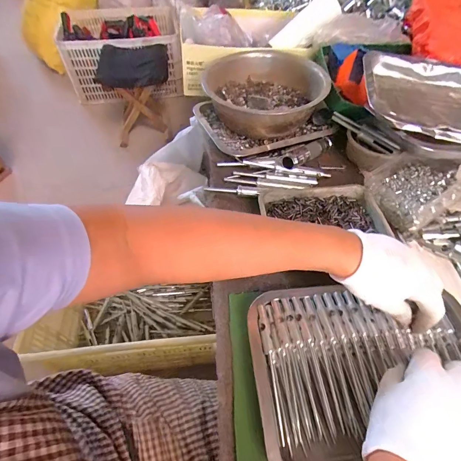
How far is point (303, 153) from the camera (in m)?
0.51
